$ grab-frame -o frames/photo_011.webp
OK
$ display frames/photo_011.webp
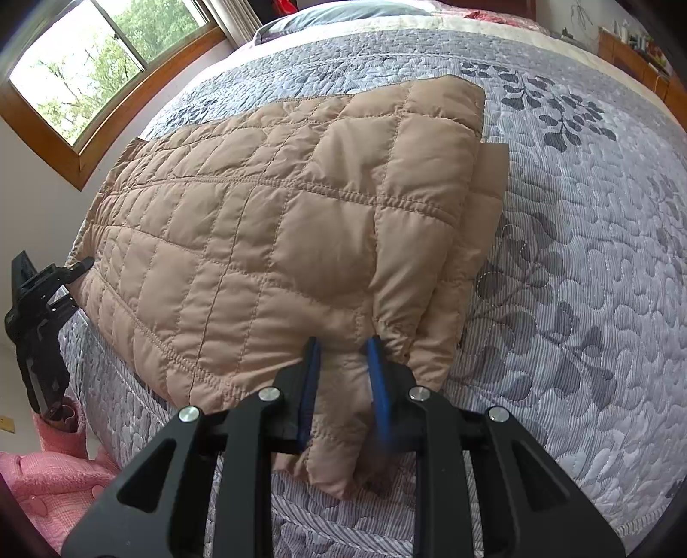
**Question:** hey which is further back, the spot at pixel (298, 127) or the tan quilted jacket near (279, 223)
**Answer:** the spot at pixel (298, 127)

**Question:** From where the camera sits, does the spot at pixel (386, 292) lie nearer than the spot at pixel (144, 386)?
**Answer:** yes

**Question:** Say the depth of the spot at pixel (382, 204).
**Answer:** 4.6 in

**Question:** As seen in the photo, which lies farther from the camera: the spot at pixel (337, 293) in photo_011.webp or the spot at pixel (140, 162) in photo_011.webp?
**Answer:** the spot at pixel (140, 162) in photo_011.webp

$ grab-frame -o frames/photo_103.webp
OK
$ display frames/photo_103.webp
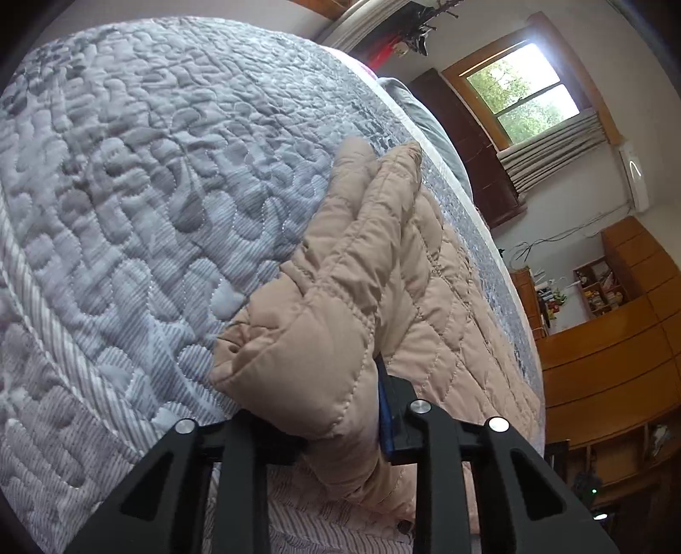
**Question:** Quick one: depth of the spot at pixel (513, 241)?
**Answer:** 101.9 in

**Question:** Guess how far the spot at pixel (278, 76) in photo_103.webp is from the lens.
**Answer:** 8.8 in

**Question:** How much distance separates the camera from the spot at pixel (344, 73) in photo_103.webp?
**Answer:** 15.1 in

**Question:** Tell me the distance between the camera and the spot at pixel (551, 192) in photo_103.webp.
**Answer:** 81.1 in

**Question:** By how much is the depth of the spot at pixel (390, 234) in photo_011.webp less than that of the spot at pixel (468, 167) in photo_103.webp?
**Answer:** 85.6 in

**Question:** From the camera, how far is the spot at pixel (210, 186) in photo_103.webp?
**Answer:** 5.2 in

